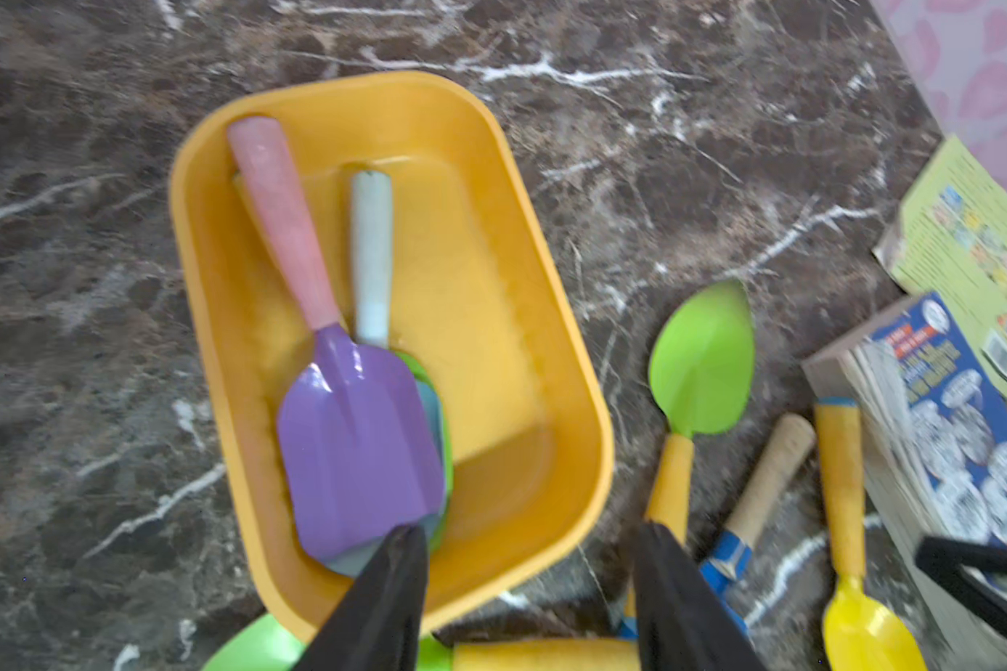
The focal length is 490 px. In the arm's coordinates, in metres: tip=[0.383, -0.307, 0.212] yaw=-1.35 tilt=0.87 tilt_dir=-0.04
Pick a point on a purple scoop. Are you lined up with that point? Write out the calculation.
Purple scoop: pixel (364, 472)
Where the gripper would land if lowered straight down: (432, 500)
Offset right in the image ≈ -0.034 m
Offset up in the image ≈ 0.013 m
Image right, in the arm's axes = (cos(yaw), sin(yaw)) = (cos(-1.35), sin(-1.35)) = (0.219, -0.976)
Image up, in the arm's axes = (-sin(yaw), cos(yaw)) = (0.976, 0.219)
Move = offset right × image right + offset up × image up = -0.034 × (0.219, -0.976) + 0.013 × (0.976, 0.219) = (0.005, 0.036) m
Goal = tip + move = (0.383, -0.307) + (0.005, 0.036) = (0.388, -0.271) m
Distance to move = √(0.005² + 0.036²) = 0.036 m
Lined up (within 0.02 m)? 0.036 ≥ 0.02, so no
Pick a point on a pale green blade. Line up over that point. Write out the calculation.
Pale green blade: pixel (703, 351)
Where the gripper would land if lowered straight down: (432, 500)
Offset right in the image ≈ 0.178 m
Offset up in the image ≈ 0.083 m
Image right, in the arm's axes = (cos(yaw), sin(yaw)) = (cos(-1.35), sin(-1.35)) = (0.219, -0.976)
Image up, in the arm's axes = (-sin(yaw), cos(yaw)) = (0.976, 0.219)
Move = offset right × image right + offset up × image up = 0.178 × (0.219, -0.976) + 0.083 × (0.976, 0.219) = (0.120, -0.156) m
Goal = tip + move = (0.383, -0.307) + (0.120, -0.156) = (0.503, -0.463) m
Distance to move = √(0.120² + (-0.156)²) = 0.197 m
Lined up to begin with (within 0.02 m)? 0.197 ≥ 0.02, so no
